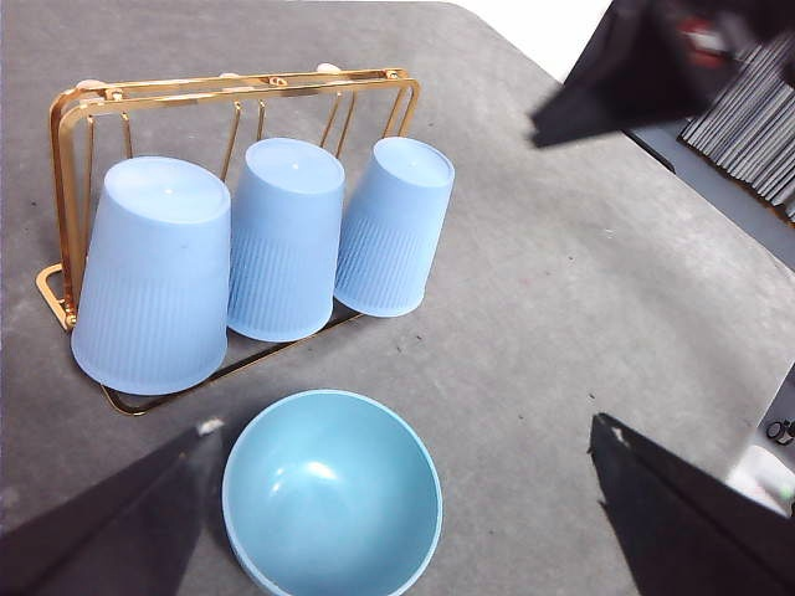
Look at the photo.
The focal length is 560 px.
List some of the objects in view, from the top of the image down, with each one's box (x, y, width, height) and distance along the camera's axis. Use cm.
1. gold wire rack: [36, 67, 384, 348], 39.3 cm
2. light blue plastic cup: [335, 137, 120, 180], 37.1 cm
3. light blue plastic cup: [229, 138, 115, 203], 31.1 cm
4. light blue plastic cup: [71, 156, 160, 239], 29.1 cm
5. light blue bowl: [222, 390, 220, 206], 34.8 cm

